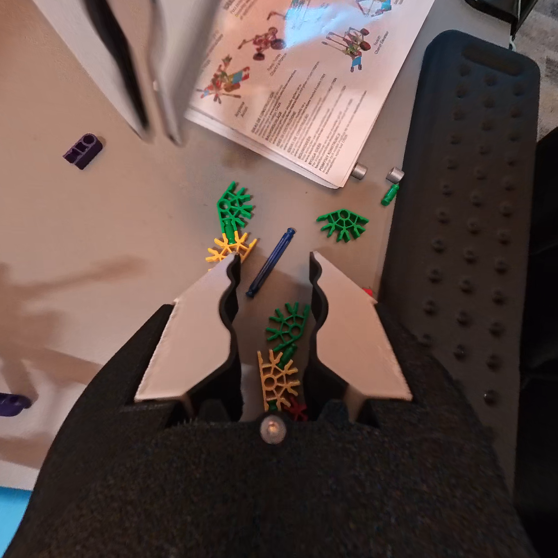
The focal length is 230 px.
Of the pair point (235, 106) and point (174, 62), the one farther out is point (235, 106).
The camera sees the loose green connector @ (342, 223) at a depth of 16.8 centimeters.
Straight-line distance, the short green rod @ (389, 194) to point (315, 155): 6.3 centimeters.
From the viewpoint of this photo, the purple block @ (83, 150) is 15.6 centimeters away.
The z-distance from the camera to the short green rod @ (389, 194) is 17.6 centimeters.
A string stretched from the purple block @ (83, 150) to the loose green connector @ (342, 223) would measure 18.3 centimeters.
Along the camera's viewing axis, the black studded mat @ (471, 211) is 16.6 centimeters out.
